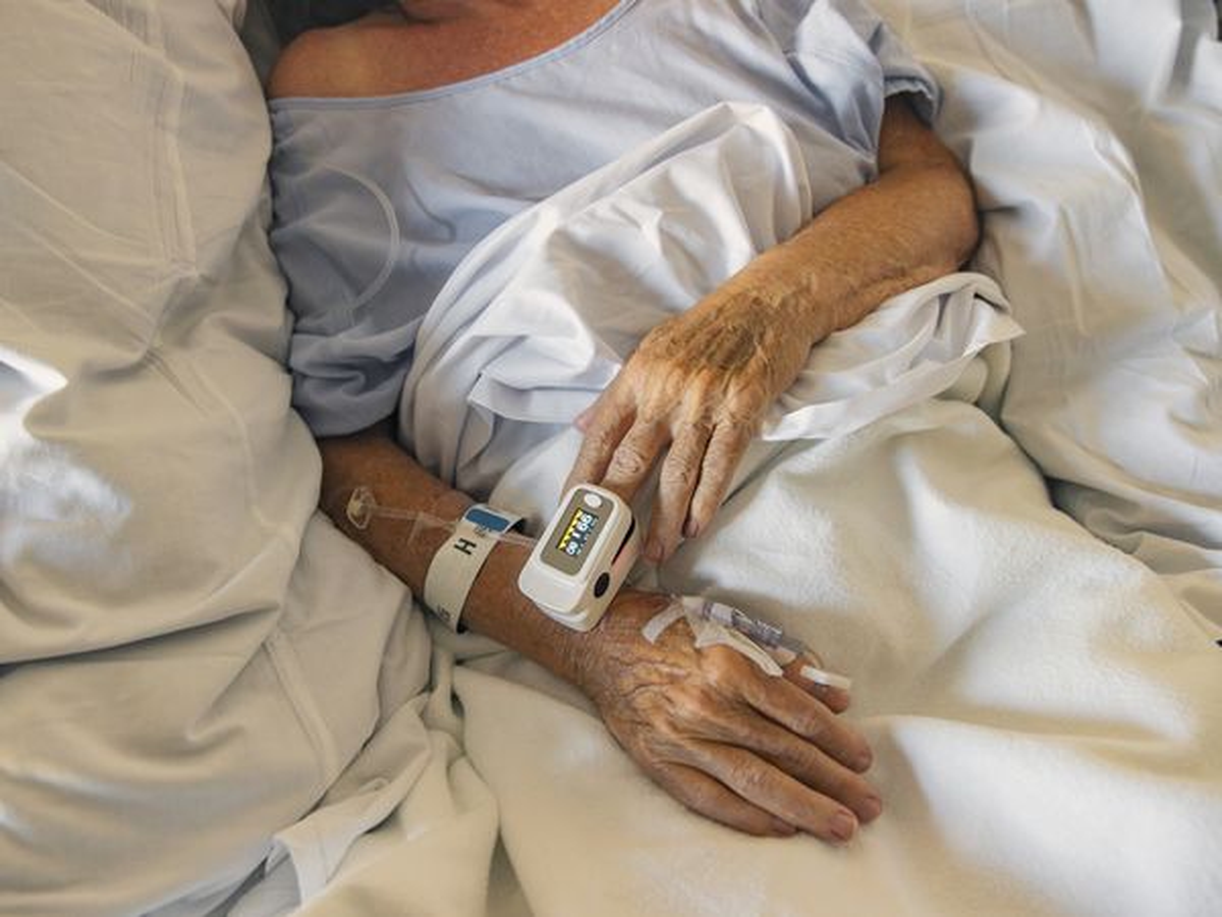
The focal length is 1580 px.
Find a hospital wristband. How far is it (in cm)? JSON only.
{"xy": [463, 561], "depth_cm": 91.5}
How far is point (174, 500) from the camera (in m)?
0.821
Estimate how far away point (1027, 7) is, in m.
1.065
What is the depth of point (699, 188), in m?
0.927
